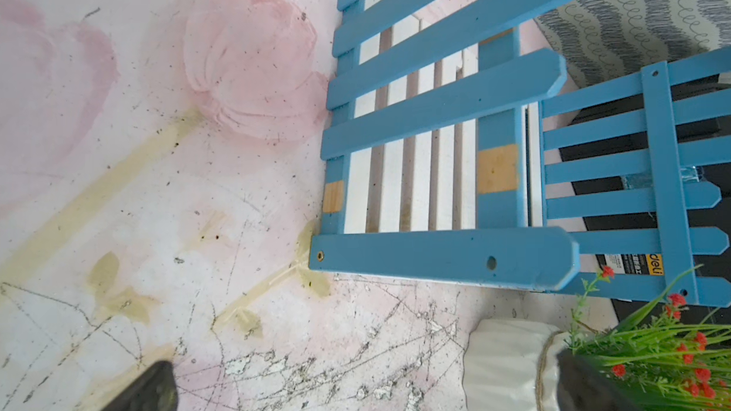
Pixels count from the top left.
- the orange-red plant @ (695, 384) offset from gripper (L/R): Right 0.212 m
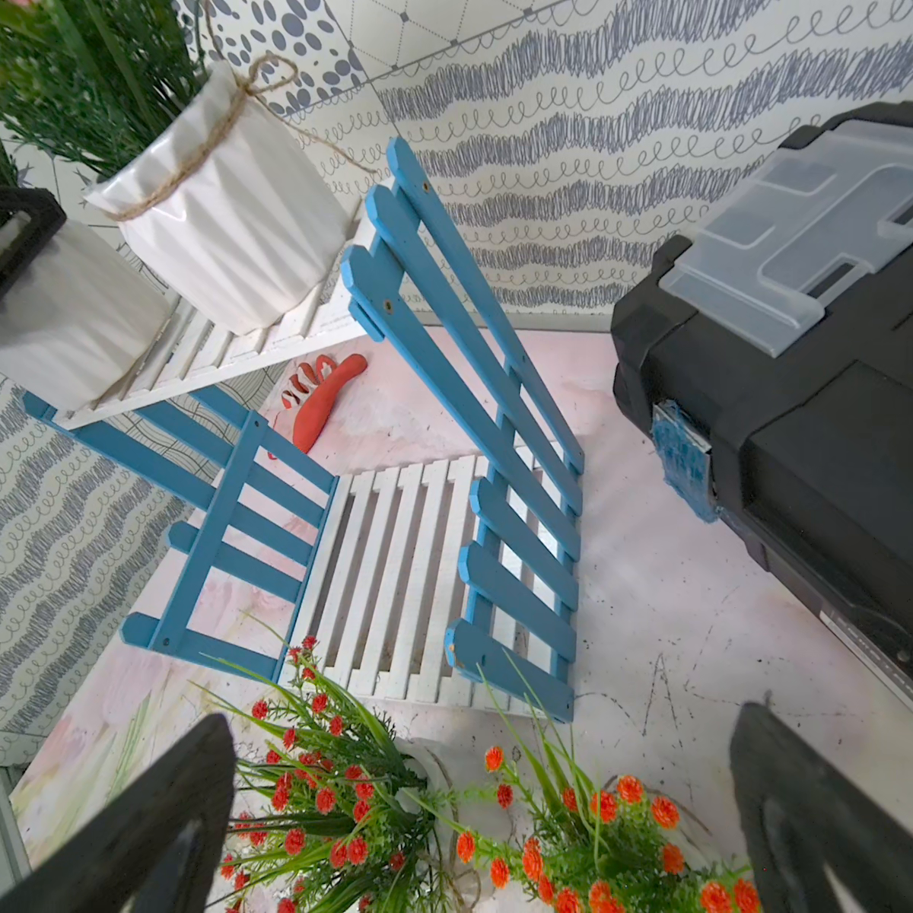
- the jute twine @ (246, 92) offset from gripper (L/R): Left 0.103 m
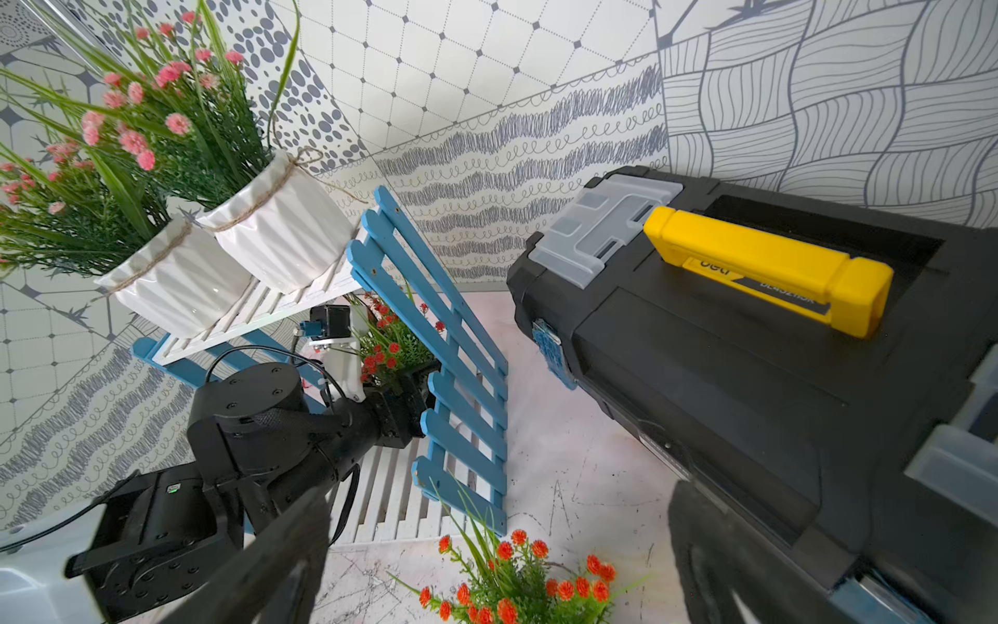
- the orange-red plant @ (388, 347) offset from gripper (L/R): Left 0.115 m
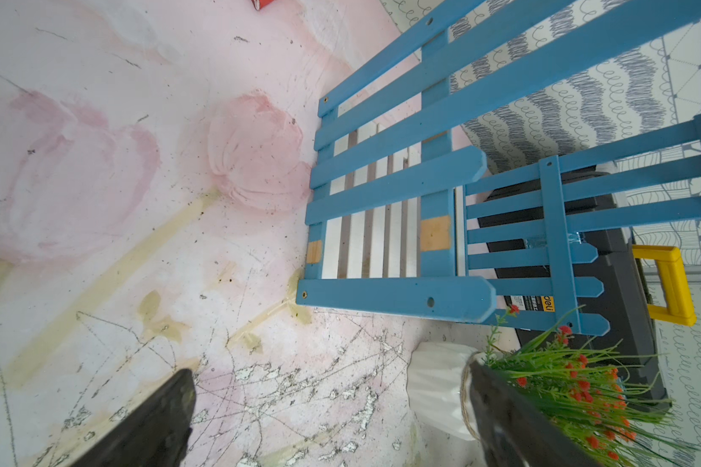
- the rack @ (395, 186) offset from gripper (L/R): Right 0.043 m
